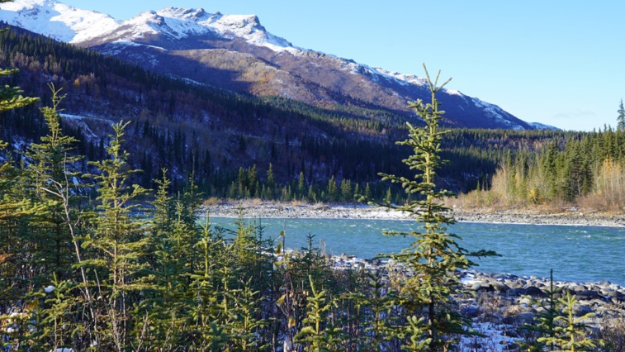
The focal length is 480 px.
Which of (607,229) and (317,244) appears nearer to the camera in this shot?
(317,244)

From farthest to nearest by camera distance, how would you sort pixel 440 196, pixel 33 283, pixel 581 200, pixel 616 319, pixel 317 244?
1. pixel 581 200
2. pixel 317 244
3. pixel 616 319
4. pixel 33 283
5. pixel 440 196

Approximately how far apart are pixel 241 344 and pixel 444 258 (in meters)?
2.50

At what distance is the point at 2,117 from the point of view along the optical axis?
71.6 meters

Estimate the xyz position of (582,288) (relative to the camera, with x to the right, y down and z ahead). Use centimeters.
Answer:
(980, 410, 1782)

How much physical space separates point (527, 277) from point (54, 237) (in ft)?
66.0

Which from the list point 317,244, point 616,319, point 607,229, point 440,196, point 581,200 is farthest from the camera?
point 581,200

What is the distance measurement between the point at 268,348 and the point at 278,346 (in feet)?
2.25

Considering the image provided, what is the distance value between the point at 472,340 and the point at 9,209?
304 inches

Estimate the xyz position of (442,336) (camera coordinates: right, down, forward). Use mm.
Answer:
(1536, 1915, 5759)

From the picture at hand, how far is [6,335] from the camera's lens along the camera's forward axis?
528cm

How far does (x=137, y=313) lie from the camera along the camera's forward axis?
5897 millimetres

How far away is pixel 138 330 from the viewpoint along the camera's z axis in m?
5.75

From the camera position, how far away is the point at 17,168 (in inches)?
223

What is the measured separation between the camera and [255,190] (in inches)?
3109

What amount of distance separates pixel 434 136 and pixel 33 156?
6.91m

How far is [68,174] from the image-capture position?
6943mm

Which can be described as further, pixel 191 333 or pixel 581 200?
pixel 581 200

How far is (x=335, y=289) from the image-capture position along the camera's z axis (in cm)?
1155

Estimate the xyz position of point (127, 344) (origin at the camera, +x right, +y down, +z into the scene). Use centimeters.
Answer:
(-222, 202, 561)

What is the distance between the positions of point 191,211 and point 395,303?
8481mm

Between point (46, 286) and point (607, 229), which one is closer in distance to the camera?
point (46, 286)

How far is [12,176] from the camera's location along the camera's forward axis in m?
5.56
